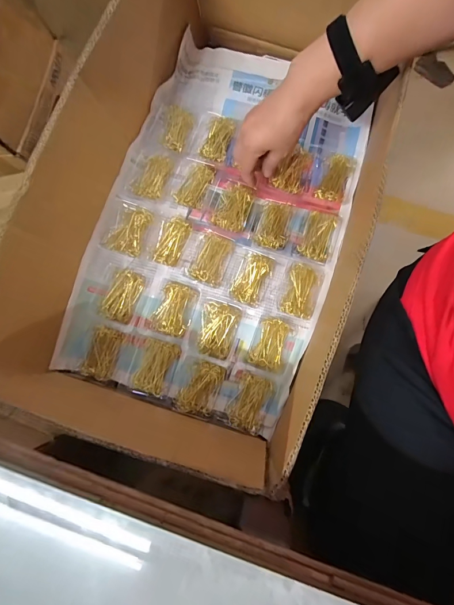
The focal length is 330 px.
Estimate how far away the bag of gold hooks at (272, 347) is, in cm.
46.1
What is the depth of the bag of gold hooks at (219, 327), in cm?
46.2
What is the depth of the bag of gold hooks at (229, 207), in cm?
49.0
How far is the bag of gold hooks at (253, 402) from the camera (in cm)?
45.8
